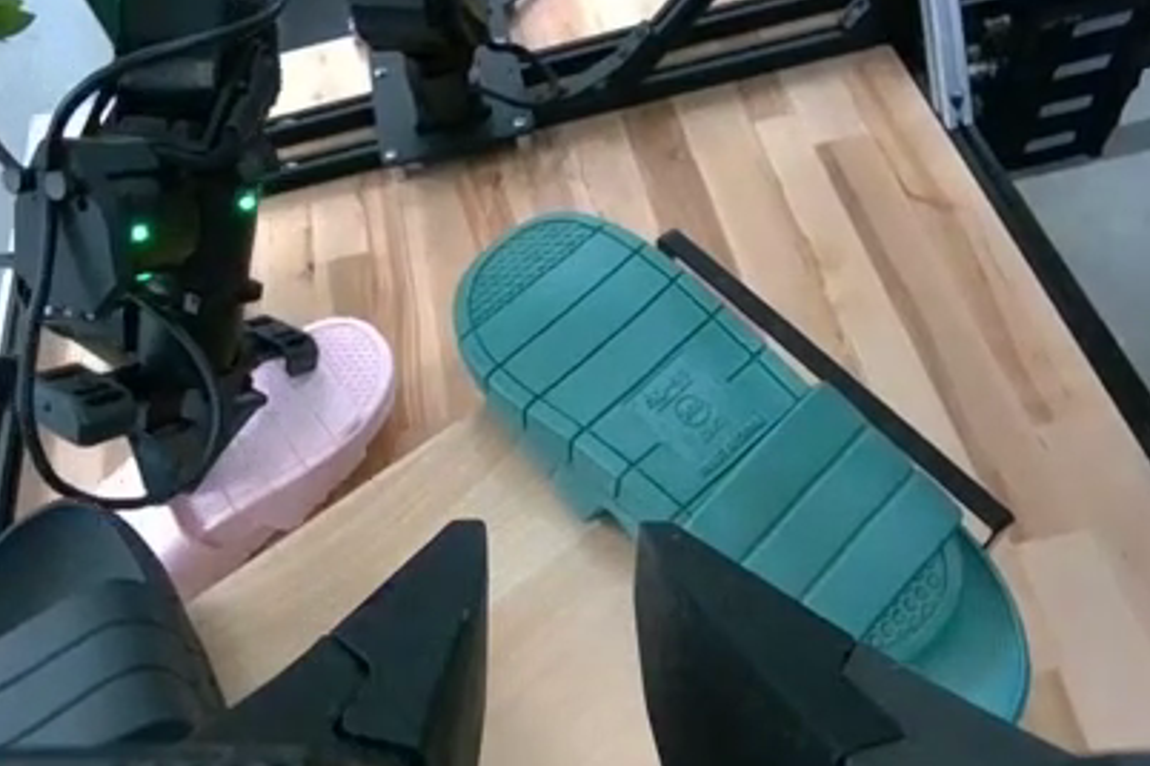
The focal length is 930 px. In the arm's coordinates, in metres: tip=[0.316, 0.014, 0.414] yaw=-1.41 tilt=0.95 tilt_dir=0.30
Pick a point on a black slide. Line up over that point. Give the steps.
Black slide: at (61, 658)
Where the gripper would land: below the image
Error right in the image: about -0.207 m
Error up in the image: about 0.065 m
Image right, in the arm's axes = (cos(yaw), sin(yaw)) = (cos(-1.41), sin(-1.41)) = (0.160, -0.987)
Image up, in the arm's axes = (-sin(yaw), cos(yaw)) = (0.987, 0.160)
Move = error right * image right + error up * image up = -0.207 * (0.160, -0.987) + 0.065 * (0.987, 0.160) = (0.031, 0.215) m
Goal = tip + move = (0.316, 0.014) + (0.031, 0.215) = (0.347, 0.229) m
Distance to move = sqrt(0.031^2 + 0.215^2) = 0.217 m
Lined up already (within 0.02 m)? 0.217 >= 0.02, so no
